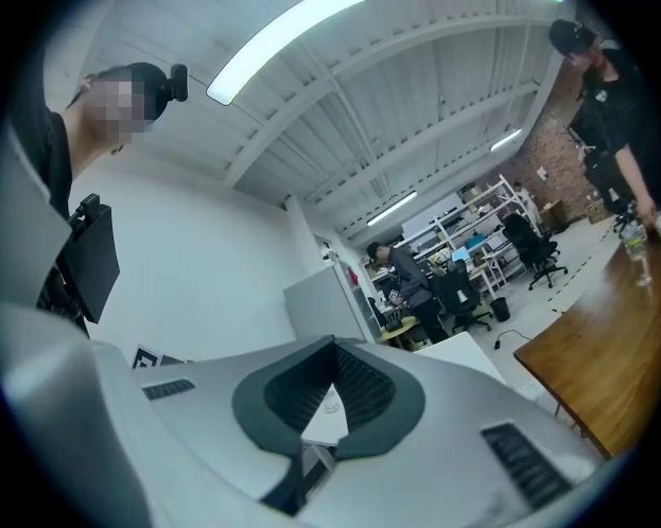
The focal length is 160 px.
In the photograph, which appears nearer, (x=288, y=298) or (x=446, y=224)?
(x=288, y=298)

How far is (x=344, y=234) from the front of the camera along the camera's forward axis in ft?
13.920

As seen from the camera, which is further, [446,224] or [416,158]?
[446,224]

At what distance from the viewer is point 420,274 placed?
144.7 cm

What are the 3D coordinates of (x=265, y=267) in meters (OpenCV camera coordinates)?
(-0.613, 0.038, 1.461)

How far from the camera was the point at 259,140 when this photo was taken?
1.221 metres

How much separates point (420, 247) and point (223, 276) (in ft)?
12.470

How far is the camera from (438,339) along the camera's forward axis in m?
1.446

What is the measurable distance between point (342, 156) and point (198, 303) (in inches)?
91.20

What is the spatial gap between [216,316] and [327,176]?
2.258m

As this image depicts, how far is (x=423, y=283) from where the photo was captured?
1429mm

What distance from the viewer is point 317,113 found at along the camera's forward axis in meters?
1.292

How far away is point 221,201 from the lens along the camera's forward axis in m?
1.334

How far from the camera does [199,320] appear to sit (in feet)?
2.574

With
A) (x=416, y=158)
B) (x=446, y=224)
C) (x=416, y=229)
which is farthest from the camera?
(x=416, y=229)

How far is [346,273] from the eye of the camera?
1273 mm

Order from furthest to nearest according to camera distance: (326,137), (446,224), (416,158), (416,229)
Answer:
1. (416,229)
2. (446,224)
3. (416,158)
4. (326,137)

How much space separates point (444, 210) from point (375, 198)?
1.936 meters

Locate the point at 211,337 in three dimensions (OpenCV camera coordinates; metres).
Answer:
(-0.713, 0.450, 0.795)

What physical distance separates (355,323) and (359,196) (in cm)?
269.0

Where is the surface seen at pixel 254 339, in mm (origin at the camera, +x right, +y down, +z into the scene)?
(-538, 539, 1020)

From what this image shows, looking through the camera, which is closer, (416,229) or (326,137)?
(326,137)

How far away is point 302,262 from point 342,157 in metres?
1.568
